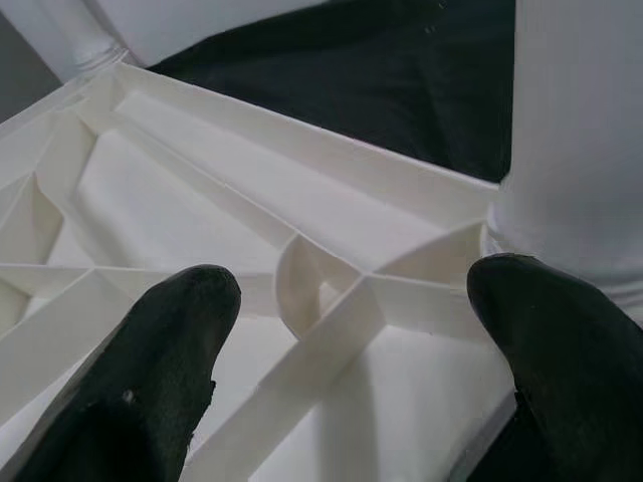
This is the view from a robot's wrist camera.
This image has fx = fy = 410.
**Please tell me the depth of point <128, 115> as seen from the camera.
1) 13.0 cm
2) 38.1 cm
3) 26.6 cm
4) 18.6 cm**
2

**What distance separates point <371, 417> from the camera?
1) 133.3 cm
2) 28.8 cm
3) 61.9 cm
4) 13.4 cm**
4

**Of point <96, 103> and point <291, 420>, which sits deeper in the scene?
1) point <291, 420>
2) point <96, 103>**
2

